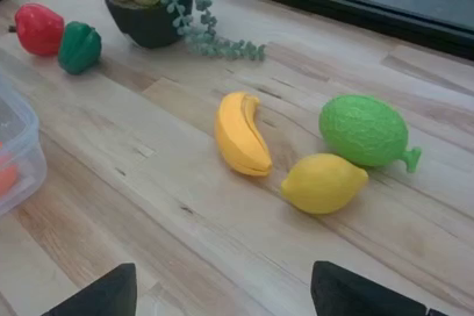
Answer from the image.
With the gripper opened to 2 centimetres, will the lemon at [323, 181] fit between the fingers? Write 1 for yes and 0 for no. 0
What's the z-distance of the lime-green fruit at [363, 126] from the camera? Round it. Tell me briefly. 28 centimetres from the camera.
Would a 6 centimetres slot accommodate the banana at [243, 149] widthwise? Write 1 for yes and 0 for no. 1
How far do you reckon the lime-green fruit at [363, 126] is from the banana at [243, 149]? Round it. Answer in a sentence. I'd say 9 centimetres.
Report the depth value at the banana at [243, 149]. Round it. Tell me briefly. 30 centimetres from the camera.
